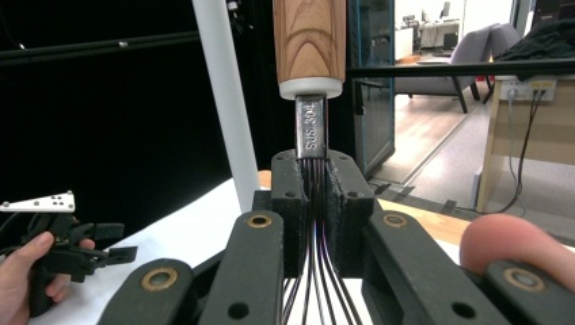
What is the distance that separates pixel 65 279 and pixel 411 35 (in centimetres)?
510.0

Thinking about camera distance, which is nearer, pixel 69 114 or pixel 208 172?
pixel 69 114

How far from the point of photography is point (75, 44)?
95.8 cm

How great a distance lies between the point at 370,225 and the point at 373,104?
6.487 feet

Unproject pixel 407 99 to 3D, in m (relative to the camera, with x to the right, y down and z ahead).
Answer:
(1.613, -0.849, 3.904)

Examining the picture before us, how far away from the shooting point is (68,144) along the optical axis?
0.988 m

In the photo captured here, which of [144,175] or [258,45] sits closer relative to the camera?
[144,175]

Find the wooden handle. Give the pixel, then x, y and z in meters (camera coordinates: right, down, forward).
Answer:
(309, 41), at (0.008, -0.039, 0.094)

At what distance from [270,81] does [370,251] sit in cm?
154.5

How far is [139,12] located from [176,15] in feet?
0.515

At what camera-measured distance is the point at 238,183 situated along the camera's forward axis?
0.727ft

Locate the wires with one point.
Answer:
[316, 197]

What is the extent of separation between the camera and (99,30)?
101.2 centimetres

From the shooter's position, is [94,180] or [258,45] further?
[258,45]

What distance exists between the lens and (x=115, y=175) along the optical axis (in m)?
1.119

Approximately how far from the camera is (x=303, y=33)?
0.094m

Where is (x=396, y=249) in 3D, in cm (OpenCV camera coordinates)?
(2.4, 1.9, 6.3)

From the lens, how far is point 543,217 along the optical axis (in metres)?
1.487

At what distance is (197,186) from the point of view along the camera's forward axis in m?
1.415
